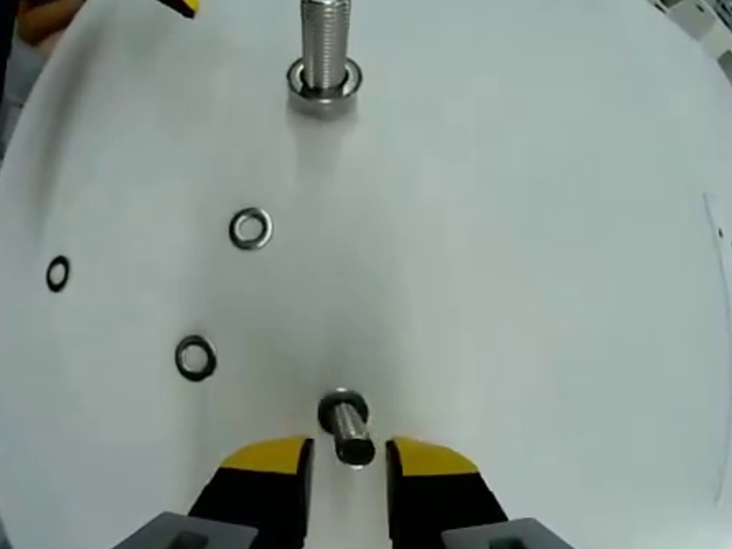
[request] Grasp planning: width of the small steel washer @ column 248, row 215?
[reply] Around 19 mm
